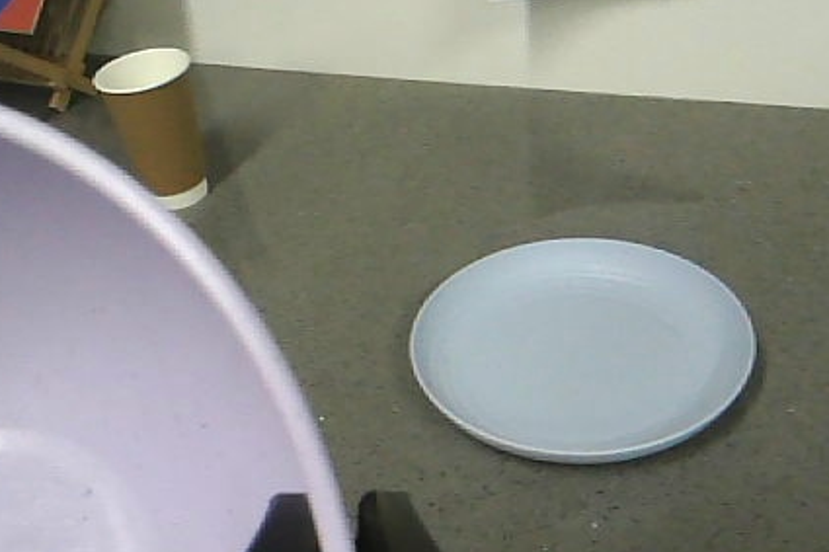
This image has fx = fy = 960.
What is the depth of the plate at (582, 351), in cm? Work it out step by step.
Actual span ~ 22.6 cm
Endpoints: (410, 351), (755, 351)
Apparent span = 755 - 410 = 345 px
Depth = focal length * actual span / apparent span = 960 * 22.6 / 345 = 62.9 cm
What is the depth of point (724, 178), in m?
0.842
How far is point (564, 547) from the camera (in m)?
0.566
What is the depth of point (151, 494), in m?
0.161
